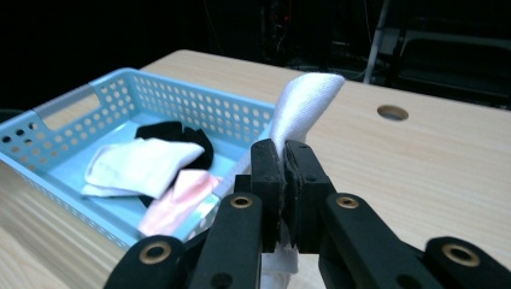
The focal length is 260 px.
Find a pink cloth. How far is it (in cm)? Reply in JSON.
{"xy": [169, 210], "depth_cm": 28.5}
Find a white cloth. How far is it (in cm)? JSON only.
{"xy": [134, 167], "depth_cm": 31.1}
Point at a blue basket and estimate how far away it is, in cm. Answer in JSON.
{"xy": [141, 99], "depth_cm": 44.0}
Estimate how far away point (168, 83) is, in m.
0.386
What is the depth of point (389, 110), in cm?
46.1
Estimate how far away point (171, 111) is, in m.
0.416
